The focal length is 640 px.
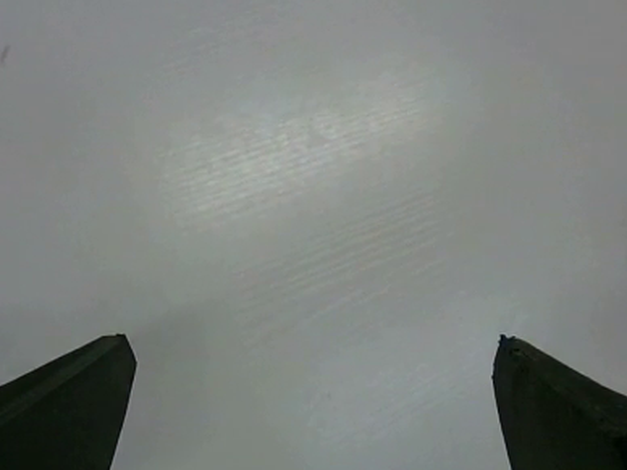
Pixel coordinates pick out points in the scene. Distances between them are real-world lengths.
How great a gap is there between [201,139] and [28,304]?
11.2cm

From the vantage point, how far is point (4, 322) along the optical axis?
288 millimetres

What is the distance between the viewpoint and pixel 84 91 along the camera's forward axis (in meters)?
0.299

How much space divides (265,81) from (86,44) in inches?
3.37

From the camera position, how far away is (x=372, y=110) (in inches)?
13.68

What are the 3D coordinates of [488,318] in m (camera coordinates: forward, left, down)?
(0.377, -0.106, 0.051)

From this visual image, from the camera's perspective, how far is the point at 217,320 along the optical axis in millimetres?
321

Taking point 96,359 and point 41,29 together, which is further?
point 41,29

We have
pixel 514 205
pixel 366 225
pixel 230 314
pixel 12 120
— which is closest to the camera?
pixel 12 120

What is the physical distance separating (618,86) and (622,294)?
5.36 inches

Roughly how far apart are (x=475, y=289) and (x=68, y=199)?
22.8 centimetres

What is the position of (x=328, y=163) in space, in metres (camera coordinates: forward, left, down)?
(0.340, -0.008, -0.037)

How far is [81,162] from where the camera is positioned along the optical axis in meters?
0.299

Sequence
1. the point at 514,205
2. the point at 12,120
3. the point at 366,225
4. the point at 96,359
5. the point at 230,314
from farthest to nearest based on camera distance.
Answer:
the point at 514,205, the point at 366,225, the point at 230,314, the point at 12,120, the point at 96,359

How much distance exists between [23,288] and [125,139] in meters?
0.083

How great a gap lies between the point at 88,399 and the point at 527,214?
316 millimetres

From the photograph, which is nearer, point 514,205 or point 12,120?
point 12,120

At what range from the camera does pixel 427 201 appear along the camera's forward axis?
0.360 m

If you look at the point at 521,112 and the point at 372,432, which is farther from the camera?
the point at 521,112

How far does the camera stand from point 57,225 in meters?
0.295

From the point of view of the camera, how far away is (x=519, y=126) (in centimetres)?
38.0

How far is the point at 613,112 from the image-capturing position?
404mm

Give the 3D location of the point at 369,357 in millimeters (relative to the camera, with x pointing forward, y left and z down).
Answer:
(350, -31, 69)
